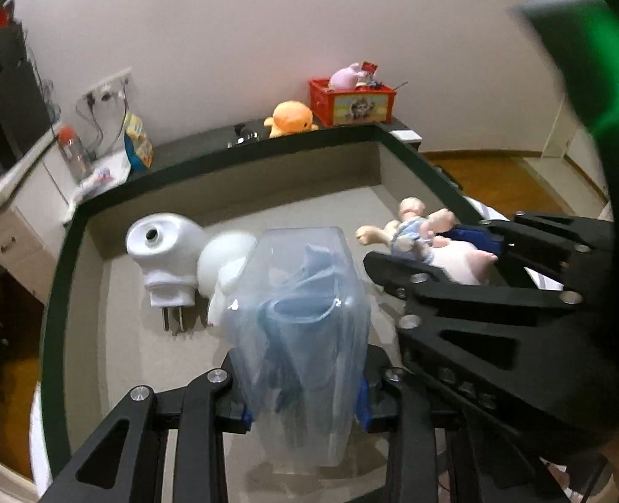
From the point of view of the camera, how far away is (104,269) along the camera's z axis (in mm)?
178

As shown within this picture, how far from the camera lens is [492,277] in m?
0.14

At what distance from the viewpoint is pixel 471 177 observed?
152.4cm

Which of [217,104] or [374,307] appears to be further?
[217,104]

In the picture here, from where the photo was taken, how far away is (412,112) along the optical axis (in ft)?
4.17

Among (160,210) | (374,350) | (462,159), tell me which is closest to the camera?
(374,350)

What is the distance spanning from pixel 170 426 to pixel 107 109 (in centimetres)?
121.2

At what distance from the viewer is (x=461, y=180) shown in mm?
1487

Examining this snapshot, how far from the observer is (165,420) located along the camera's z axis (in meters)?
0.06

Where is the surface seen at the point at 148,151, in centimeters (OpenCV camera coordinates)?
(-64.3, -40.7, 85.7)

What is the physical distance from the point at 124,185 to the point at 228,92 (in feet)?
3.24

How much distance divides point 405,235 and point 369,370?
0.08 meters

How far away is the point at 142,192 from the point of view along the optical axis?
0.585ft

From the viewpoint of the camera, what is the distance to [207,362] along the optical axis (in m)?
0.14

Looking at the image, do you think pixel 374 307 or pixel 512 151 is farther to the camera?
pixel 512 151

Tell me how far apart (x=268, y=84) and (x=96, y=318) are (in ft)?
3.65

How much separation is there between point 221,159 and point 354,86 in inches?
38.31

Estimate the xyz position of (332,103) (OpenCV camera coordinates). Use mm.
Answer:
(91, -578, 906)

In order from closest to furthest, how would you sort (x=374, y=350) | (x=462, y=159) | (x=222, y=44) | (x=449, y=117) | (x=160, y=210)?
(x=374, y=350) → (x=160, y=210) → (x=222, y=44) → (x=449, y=117) → (x=462, y=159)

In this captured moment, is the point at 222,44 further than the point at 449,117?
No

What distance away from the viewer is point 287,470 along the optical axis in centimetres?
10.1

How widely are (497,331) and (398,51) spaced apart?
1413 mm

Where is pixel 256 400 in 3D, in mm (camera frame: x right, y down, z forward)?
(-15, 43, 66)
